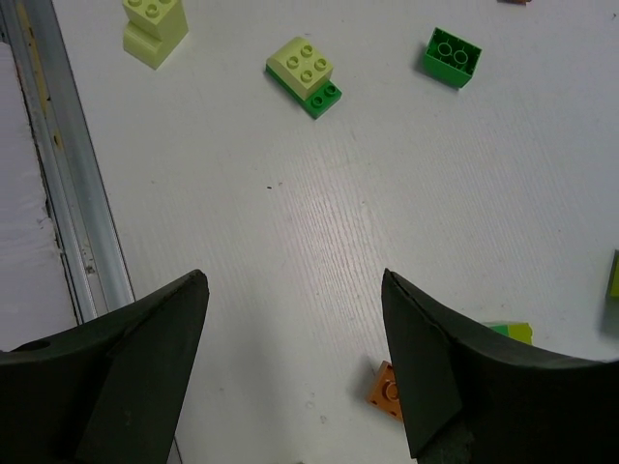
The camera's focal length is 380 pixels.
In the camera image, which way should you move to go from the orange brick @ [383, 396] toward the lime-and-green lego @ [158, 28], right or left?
left
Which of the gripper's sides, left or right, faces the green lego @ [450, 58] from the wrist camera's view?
right
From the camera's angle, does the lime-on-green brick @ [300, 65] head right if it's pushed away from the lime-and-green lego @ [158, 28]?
yes
